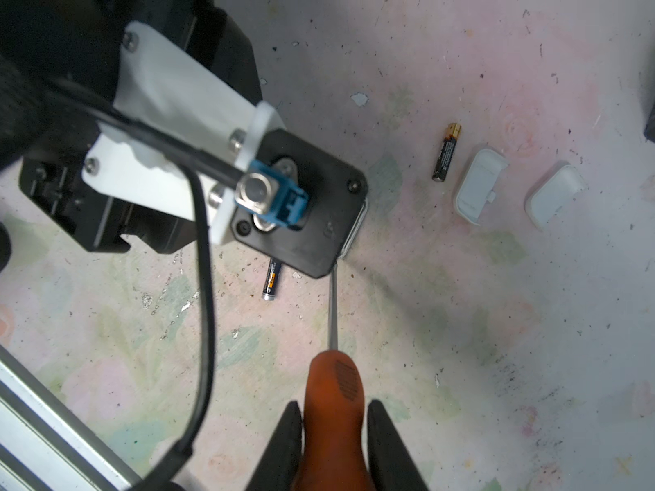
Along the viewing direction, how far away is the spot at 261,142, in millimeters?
That's 74 millimeters.
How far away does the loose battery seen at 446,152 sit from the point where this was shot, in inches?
Somewhere near 9 inches.
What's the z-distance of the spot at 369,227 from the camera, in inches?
The spot at 369,227 sits about 9 inches away.
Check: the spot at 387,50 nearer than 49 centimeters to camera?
Yes.
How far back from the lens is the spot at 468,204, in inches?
Depth: 9 inches.
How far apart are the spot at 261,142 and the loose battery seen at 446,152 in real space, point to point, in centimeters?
Somewhere around 19 centimeters.
